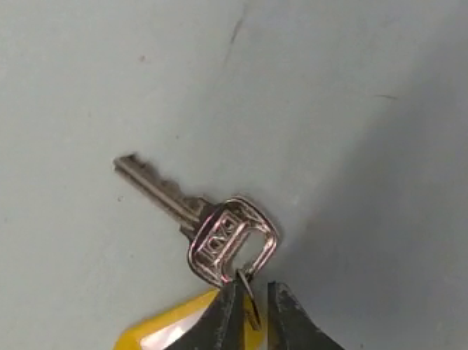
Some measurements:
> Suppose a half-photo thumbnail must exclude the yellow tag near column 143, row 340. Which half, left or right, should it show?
right
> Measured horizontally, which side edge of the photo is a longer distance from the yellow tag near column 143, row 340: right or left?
right
